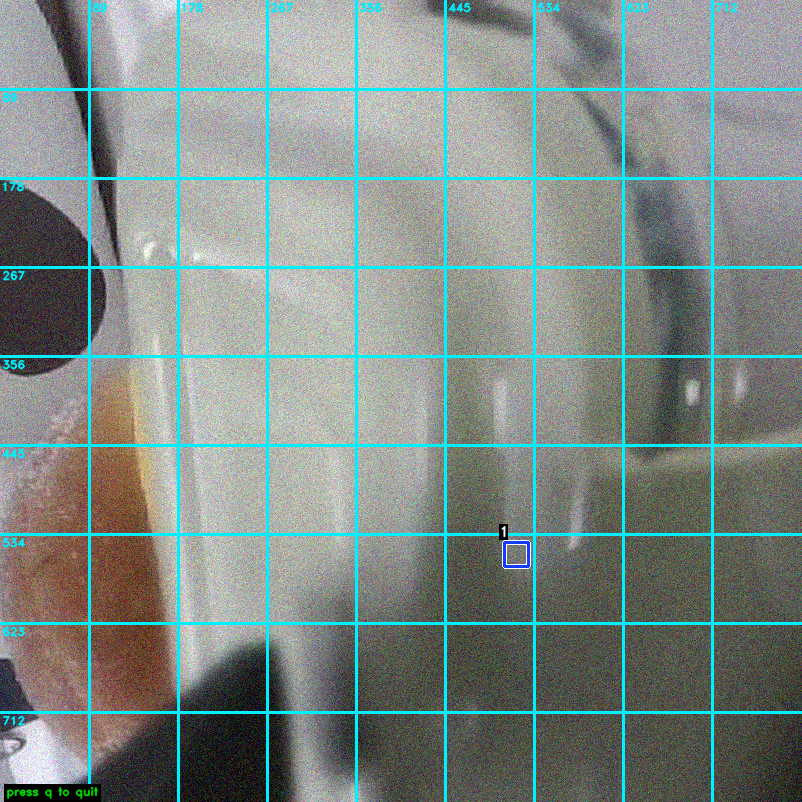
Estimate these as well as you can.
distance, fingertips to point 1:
3.5 centimetres.
